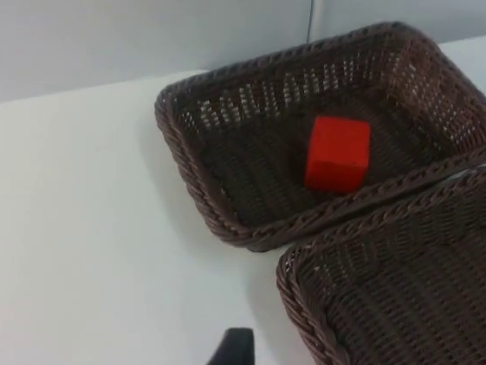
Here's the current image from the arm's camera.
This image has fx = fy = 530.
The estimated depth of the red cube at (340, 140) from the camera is 47.2 centimetres.
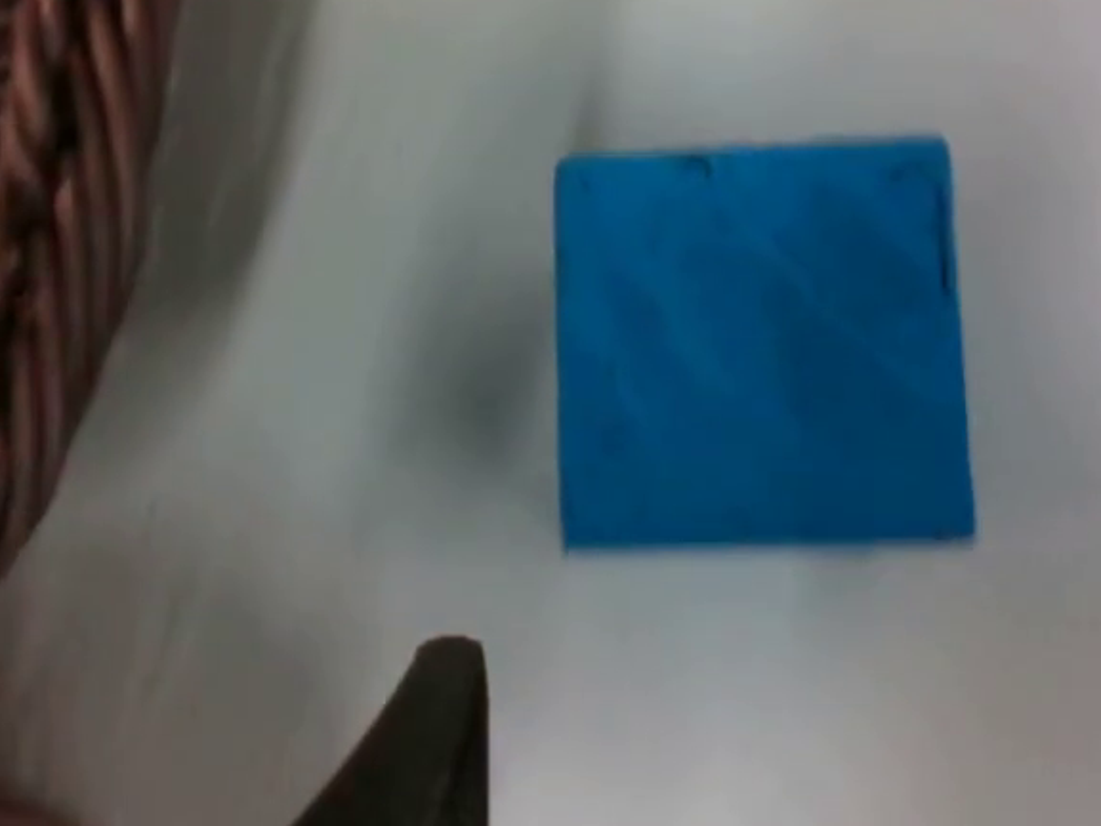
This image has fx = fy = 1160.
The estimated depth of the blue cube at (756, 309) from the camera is 14.0 centimetres.
